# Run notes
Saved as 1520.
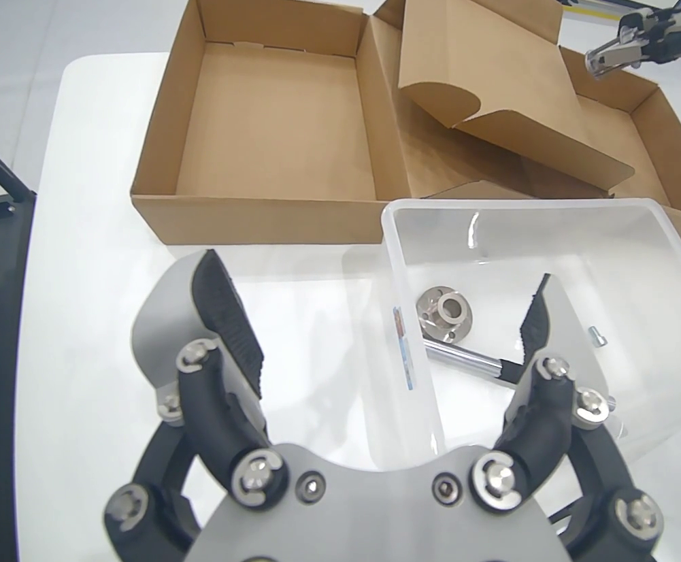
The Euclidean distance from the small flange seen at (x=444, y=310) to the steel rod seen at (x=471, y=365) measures 0.056m.
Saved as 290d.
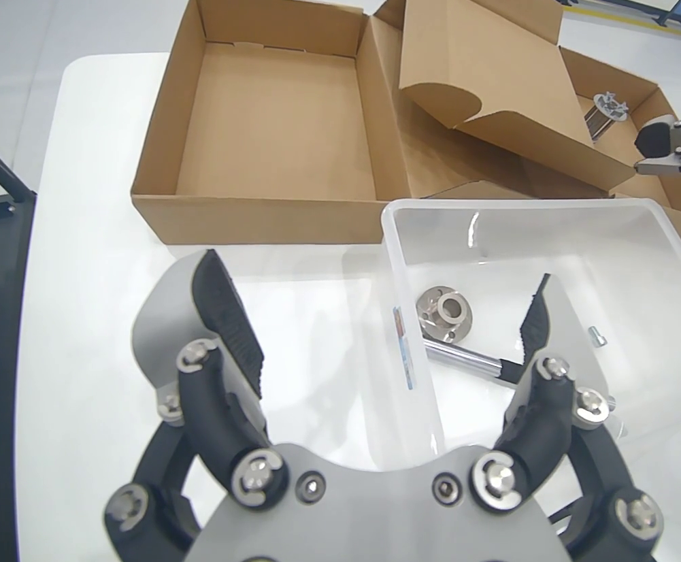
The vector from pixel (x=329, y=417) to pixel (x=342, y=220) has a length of 0.170m.
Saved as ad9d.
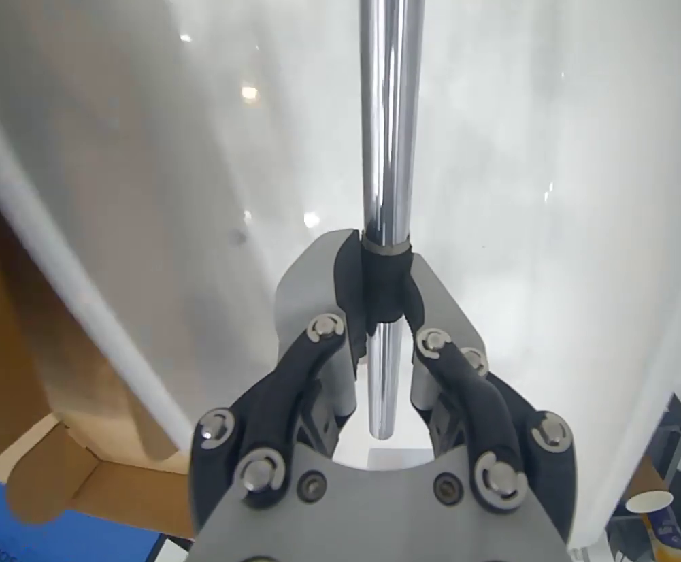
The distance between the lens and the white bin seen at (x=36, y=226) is 0.109m.
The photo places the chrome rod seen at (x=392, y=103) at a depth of 0.086m.
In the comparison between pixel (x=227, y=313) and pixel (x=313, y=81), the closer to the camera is pixel (x=313, y=81).
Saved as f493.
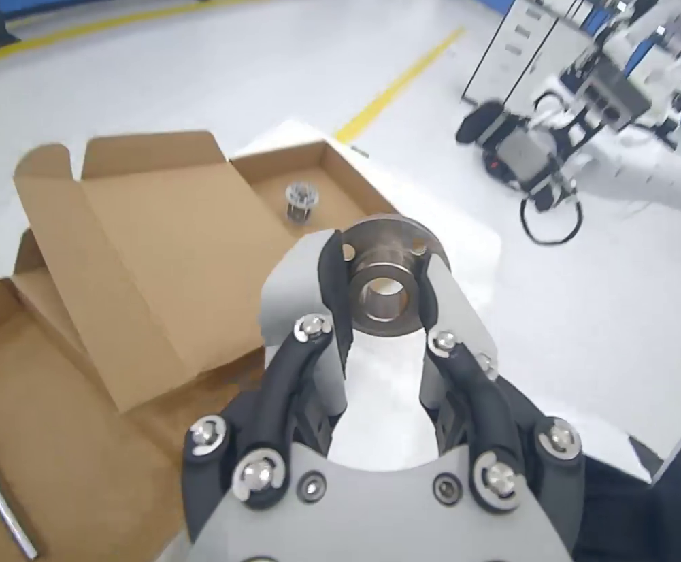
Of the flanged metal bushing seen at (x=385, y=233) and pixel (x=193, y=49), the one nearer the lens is the flanged metal bushing seen at (x=385, y=233).
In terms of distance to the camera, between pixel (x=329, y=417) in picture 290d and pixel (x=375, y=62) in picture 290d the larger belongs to pixel (x=375, y=62) in picture 290d.
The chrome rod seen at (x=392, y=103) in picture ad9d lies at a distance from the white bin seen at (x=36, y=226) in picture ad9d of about 0.123m.
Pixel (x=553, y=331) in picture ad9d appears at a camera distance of 0.213m.
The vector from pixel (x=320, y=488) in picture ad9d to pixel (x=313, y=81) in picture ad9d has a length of 0.157m.
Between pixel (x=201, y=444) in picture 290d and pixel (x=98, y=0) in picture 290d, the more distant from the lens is pixel (x=98, y=0) in picture 290d.
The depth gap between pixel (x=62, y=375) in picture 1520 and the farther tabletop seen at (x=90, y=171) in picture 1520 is 0.067m.
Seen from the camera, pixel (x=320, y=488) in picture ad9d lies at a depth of 0.064m.
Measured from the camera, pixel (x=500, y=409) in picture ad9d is 0.072m away.
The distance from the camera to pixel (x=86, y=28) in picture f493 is 1.620m.
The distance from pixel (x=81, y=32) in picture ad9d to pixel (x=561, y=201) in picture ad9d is 0.231m.
